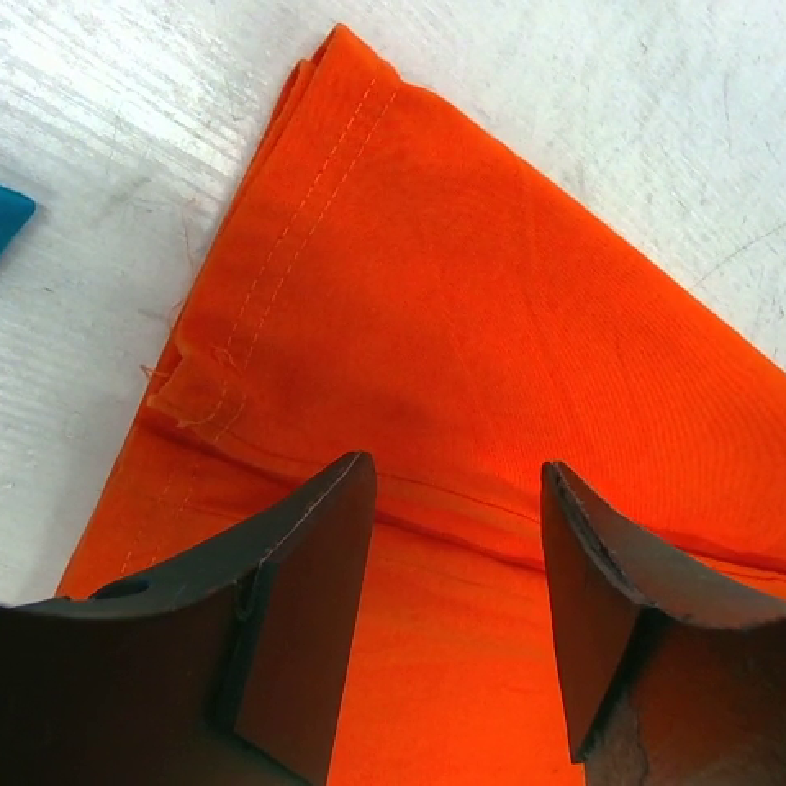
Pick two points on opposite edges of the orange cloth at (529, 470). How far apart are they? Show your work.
True size ≈ 19.5 cm
Endpoints: (339, 731), (669, 280)
Size in pixels = √((669 − 339)² + (731 − 280)²) = 559 px
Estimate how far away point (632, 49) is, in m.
0.20
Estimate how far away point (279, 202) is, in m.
0.16
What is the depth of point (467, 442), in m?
0.21
